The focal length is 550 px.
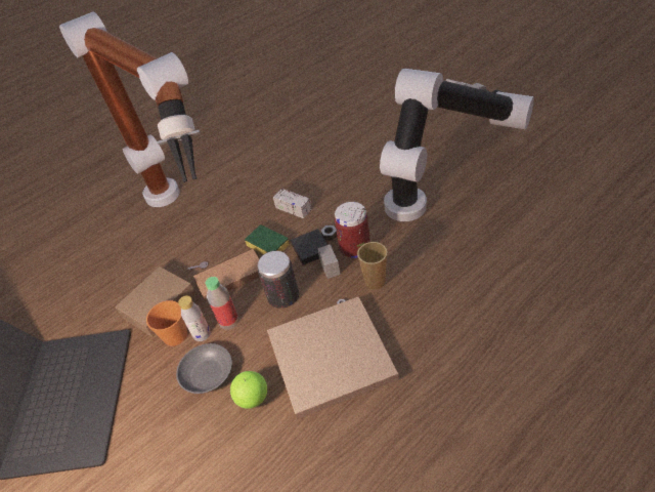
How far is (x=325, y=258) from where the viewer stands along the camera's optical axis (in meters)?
1.39

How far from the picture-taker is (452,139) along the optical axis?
68.57 inches

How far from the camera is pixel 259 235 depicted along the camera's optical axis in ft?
4.99

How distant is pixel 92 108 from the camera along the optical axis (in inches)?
85.55

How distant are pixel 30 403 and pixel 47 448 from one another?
5.37 inches

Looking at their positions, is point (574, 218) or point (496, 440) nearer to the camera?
point (496, 440)

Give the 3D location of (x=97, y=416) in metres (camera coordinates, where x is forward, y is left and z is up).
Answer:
(1.217, 0.506, -0.375)

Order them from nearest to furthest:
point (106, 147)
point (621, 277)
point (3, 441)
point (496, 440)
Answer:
point (496, 440), point (3, 441), point (621, 277), point (106, 147)

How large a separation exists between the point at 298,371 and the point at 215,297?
254mm

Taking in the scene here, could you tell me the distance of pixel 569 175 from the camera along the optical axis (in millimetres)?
1562

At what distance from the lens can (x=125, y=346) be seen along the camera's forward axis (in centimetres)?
133.8

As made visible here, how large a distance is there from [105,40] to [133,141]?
11.76 inches

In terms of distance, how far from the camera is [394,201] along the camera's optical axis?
1.52m

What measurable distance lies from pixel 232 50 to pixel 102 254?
1.17 metres

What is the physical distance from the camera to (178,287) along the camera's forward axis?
4.590ft

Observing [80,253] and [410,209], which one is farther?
[80,253]

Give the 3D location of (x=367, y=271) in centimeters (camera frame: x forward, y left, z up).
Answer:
(131.5, -9.6, -6.0)
